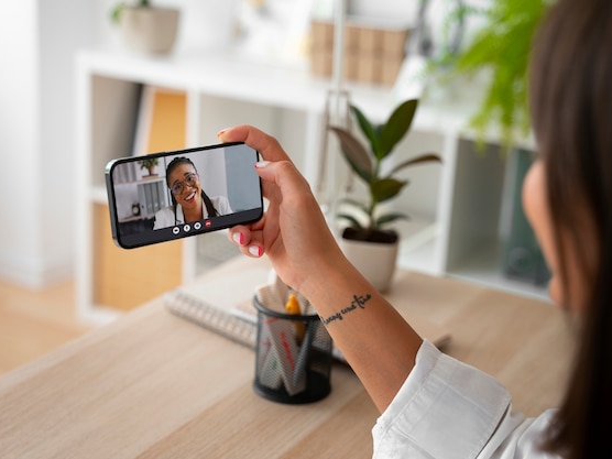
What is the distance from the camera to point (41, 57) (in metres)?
3.08

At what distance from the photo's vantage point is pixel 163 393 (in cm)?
125

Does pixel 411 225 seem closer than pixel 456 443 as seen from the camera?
No

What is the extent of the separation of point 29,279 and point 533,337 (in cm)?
220

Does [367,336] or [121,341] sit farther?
[121,341]

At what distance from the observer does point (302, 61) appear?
2.91 m

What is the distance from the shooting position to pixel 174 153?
3.66ft

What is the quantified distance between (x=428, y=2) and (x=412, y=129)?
37cm

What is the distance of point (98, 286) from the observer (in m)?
2.99

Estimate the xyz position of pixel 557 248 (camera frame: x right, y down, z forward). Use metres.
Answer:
(0.18, 0.01, 0.69)

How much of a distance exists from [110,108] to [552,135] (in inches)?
93.1

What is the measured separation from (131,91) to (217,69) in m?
0.38

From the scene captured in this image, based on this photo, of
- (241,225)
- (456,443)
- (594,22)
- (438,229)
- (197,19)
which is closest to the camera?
(594,22)

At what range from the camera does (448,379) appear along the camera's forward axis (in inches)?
42.0

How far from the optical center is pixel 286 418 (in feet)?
3.99

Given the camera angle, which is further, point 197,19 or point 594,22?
point 197,19

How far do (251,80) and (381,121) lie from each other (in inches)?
16.2

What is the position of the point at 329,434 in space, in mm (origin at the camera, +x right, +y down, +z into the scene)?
(29, 254, 1190)

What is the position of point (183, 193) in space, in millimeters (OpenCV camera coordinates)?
(-145, -43, 1131)

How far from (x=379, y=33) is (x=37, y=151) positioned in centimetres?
126

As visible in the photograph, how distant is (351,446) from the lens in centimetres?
116

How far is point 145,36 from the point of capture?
273 cm

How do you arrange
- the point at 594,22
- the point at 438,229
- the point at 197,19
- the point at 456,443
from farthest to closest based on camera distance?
1. the point at 197,19
2. the point at 438,229
3. the point at 456,443
4. the point at 594,22
